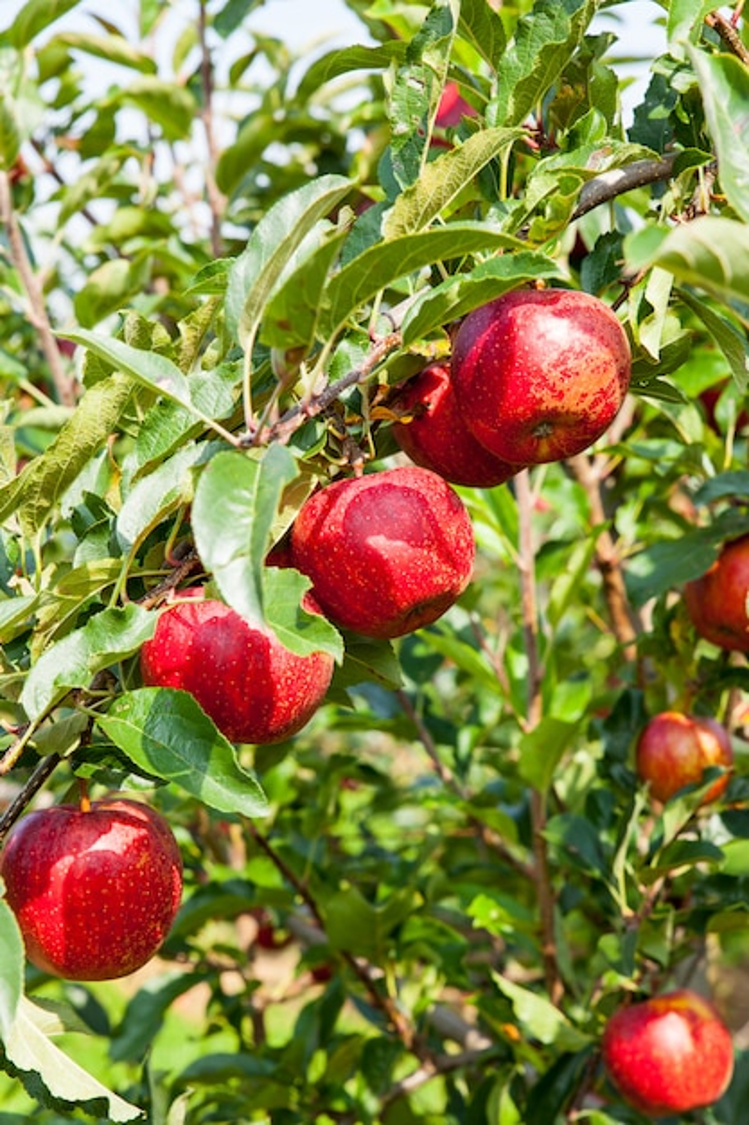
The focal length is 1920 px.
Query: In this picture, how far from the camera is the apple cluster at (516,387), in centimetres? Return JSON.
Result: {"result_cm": 79.4}
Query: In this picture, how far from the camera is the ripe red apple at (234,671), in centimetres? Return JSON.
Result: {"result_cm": 80.3}
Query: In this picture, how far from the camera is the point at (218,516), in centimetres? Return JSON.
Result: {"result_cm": 68.3}
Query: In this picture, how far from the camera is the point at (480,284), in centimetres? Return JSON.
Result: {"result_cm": 73.8}
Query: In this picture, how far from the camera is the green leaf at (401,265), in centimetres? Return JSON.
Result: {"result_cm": 71.8}
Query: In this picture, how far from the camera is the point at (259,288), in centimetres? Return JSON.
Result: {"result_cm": 73.0}
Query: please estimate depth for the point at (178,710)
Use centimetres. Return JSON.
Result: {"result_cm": 74.7}
